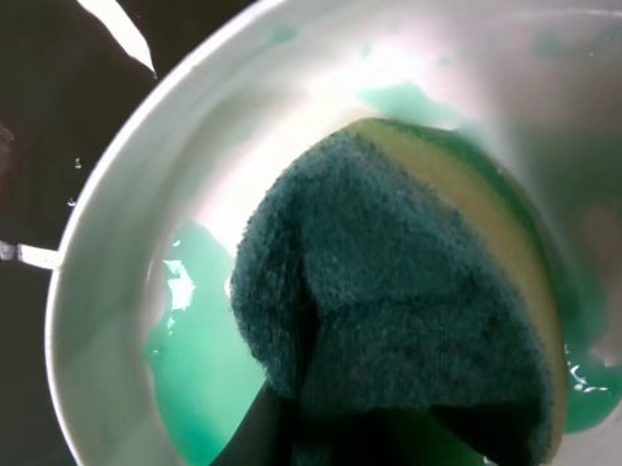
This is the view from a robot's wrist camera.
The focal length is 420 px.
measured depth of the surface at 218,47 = 7 centimetres.
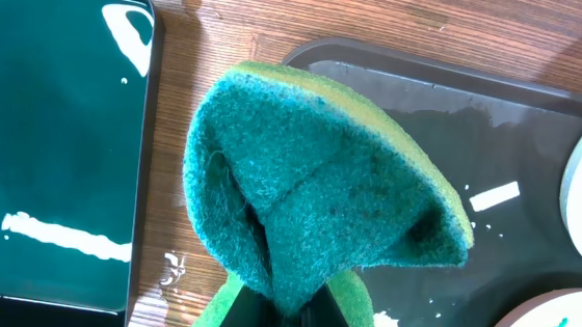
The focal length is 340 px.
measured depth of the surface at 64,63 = 24 centimetres.
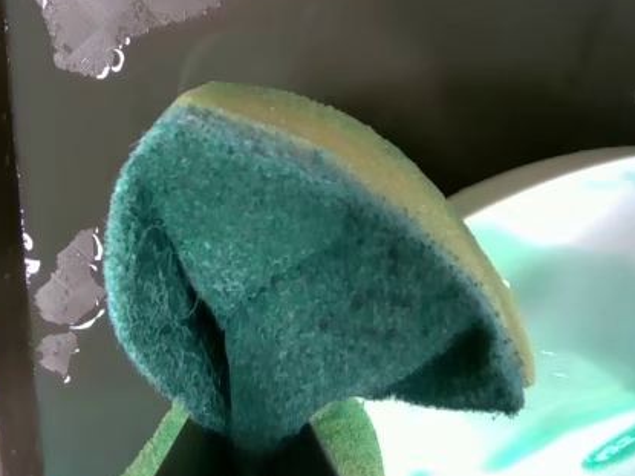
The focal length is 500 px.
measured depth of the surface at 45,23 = 11 centimetres.
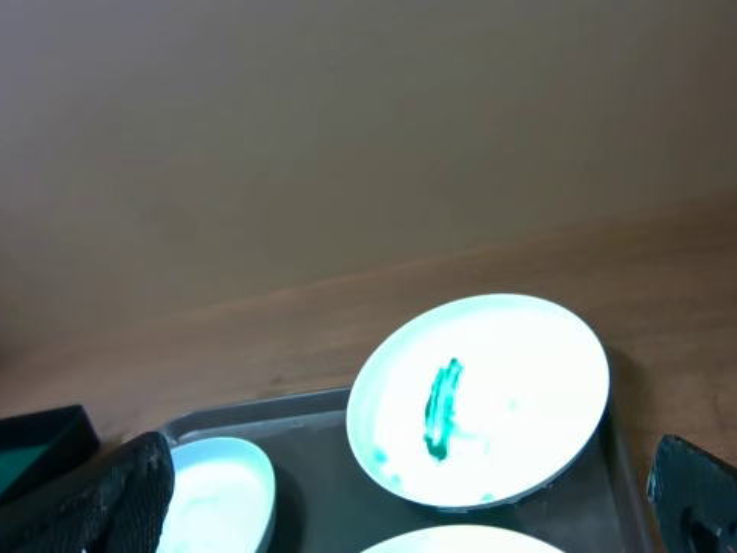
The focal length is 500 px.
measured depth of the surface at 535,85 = 51 centimetres.
